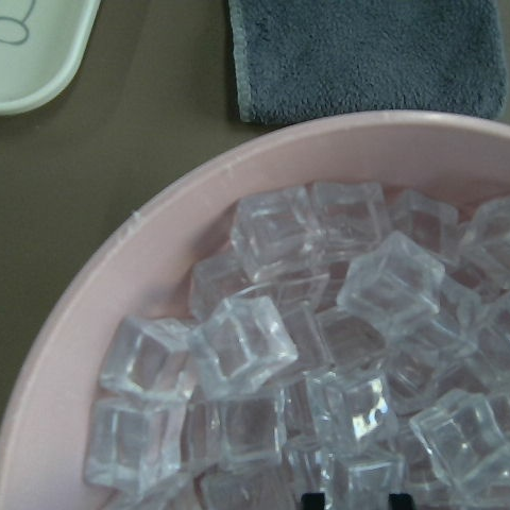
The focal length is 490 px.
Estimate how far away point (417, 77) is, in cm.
22.1
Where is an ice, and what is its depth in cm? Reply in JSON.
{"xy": [392, 284], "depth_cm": 15.8}
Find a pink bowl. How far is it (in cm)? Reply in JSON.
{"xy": [461, 159], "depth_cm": 14.1}
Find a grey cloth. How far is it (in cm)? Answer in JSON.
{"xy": [312, 58], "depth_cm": 22.0}
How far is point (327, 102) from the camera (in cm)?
21.7
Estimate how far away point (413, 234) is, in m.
0.162
